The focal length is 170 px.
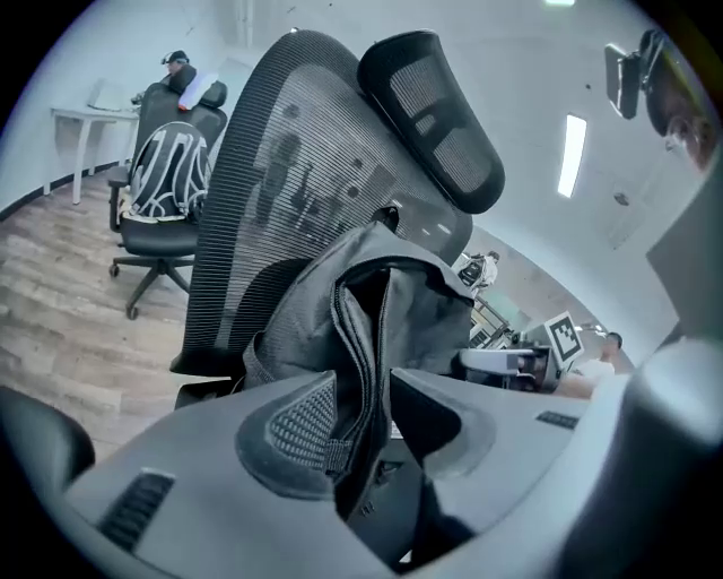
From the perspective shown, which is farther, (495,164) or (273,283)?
(495,164)

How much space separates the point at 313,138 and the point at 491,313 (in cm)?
385.3

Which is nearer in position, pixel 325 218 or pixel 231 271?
pixel 231 271

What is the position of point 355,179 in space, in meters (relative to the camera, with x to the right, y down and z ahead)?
(-0.012, -0.151, 0.211)

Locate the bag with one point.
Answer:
(383, 305)

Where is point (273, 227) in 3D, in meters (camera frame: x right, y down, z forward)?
(-0.106, -0.072, 0.181)

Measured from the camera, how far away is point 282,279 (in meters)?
0.212

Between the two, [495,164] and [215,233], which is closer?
[215,233]

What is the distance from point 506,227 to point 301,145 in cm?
404.7

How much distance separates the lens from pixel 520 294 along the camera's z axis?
109.14 inches

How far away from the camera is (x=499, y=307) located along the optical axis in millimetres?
3070

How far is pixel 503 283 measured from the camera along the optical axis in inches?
120.96

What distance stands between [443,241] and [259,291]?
0.383 m

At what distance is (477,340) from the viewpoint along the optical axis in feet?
9.148

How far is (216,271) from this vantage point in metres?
0.160

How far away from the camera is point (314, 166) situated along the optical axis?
175 mm

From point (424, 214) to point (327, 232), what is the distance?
203mm

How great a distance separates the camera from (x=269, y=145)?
0.452 ft

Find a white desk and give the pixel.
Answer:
(95, 114)
